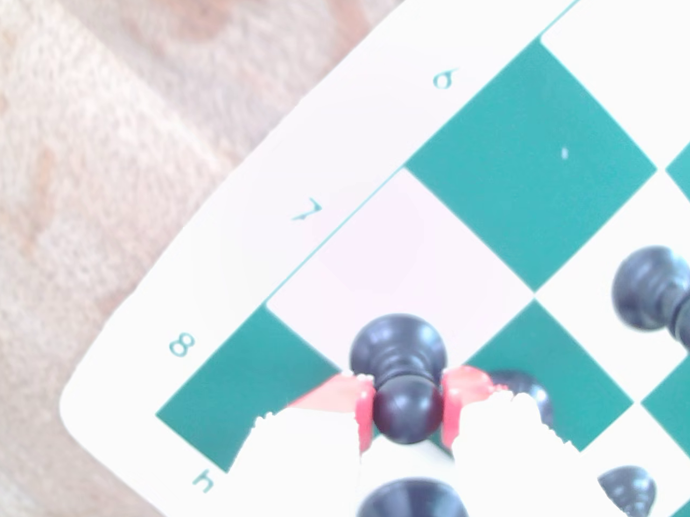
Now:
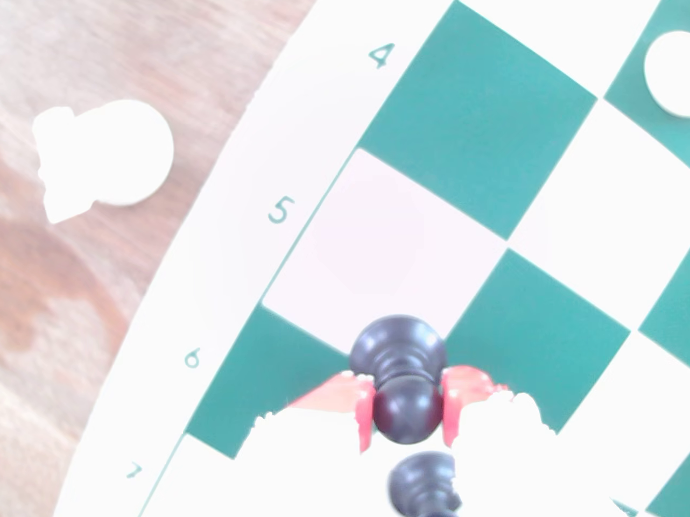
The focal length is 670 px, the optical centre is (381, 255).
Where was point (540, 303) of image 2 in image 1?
out of view
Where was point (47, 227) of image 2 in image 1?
out of view
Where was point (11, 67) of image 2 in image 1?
out of view
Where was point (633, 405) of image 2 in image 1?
out of view
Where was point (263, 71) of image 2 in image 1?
out of view
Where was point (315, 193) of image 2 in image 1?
out of view
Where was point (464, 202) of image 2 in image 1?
out of view
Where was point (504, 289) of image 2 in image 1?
out of view
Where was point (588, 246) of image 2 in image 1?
out of view
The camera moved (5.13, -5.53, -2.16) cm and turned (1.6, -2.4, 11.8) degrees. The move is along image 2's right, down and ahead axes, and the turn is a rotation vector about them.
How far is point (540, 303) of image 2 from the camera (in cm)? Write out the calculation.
In image 1: out of view, so can't triangulate
Depth: about 14.0 cm
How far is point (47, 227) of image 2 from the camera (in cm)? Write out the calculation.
In image 1: out of view, so can't triangulate
Depth: about 13.5 cm
